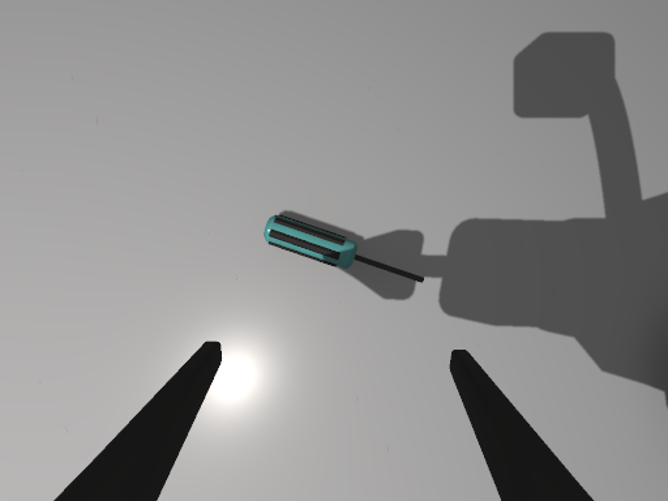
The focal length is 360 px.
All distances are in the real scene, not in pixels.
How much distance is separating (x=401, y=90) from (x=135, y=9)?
0.221 meters

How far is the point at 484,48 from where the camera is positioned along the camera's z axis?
27.4cm

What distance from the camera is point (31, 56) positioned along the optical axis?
0.919ft

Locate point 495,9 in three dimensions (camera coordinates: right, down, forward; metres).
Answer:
(0.125, -0.187, 0.276)

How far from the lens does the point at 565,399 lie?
0.829 ft

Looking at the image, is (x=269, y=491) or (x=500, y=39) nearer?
(x=269, y=491)

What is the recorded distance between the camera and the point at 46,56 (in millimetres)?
280

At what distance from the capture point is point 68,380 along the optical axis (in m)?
0.260

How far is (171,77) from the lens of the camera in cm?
27.7

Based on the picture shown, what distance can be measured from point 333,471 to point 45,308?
0.243 meters

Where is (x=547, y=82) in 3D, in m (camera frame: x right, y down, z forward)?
(0.163, -0.128, 0.271)

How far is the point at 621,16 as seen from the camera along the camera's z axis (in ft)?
0.899

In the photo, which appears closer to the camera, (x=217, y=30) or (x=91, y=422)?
(x=91, y=422)

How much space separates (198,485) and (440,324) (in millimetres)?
207

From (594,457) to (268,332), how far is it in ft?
0.809

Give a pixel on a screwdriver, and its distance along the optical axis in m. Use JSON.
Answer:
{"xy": [320, 244], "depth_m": 0.243}

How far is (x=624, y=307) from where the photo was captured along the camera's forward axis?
25.7cm
